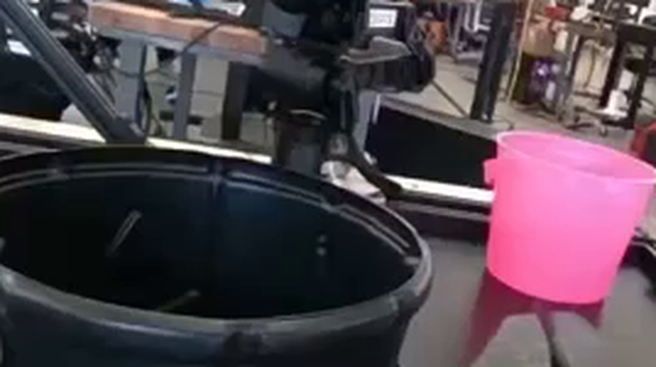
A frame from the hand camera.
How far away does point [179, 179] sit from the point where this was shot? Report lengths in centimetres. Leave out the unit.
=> 38.8
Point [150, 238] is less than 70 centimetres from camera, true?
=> Yes.
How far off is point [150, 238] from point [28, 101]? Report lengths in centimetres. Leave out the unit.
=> 199.9
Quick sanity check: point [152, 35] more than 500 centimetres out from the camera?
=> No.
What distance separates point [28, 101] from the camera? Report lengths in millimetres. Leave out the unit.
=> 2247
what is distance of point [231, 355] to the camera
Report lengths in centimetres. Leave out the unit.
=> 22.4
